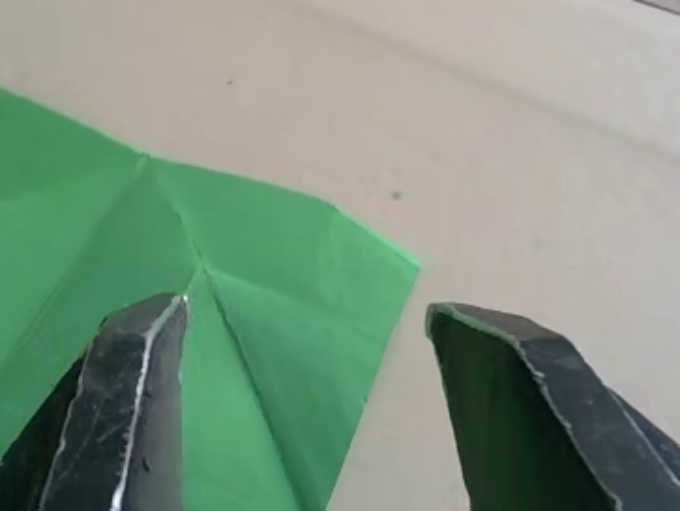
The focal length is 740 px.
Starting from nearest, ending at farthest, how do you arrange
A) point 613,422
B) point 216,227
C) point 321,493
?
point 613,422 < point 321,493 < point 216,227

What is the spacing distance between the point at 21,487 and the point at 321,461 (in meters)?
0.081

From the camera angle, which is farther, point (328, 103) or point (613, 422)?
point (328, 103)

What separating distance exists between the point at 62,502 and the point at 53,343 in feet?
0.303

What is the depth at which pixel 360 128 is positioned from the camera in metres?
0.181

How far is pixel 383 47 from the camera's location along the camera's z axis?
0.645 ft

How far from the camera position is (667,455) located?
0.069m

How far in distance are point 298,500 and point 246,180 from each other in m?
0.075

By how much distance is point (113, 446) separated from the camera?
6.5 centimetres

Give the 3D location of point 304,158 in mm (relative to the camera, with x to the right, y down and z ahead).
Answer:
(-9, -23, 176)

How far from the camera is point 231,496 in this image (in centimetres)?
13.2

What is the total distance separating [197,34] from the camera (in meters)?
0.196

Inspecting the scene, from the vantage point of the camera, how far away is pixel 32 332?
0.146m

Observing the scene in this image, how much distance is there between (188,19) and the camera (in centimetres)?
19.9

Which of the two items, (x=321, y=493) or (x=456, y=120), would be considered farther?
(x=456, y=120)

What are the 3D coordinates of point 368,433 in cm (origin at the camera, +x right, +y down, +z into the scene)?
(0.5, 3.3, 14.0)

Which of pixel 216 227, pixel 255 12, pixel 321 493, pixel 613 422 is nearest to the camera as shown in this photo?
pixel 613 422

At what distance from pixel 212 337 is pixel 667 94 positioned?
0.126m

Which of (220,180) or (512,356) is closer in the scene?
(512,356)

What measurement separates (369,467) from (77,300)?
6.9 cm

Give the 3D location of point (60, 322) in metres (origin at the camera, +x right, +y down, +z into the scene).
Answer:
(-0.058, 0.014, 0.148)

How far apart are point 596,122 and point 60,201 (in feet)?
0.425

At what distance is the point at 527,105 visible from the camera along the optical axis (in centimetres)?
18.7
